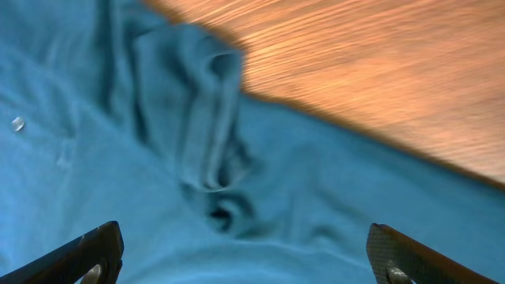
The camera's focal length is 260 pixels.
In the left-right direction, the blue fabric at pixel [245, 190] is displaced from the claw by 0.5 centimetres left.
The blue fabric at pixel [245, 190] lies ahead of the gripper tips, along the gripper axis, by 11.0 centimetres.
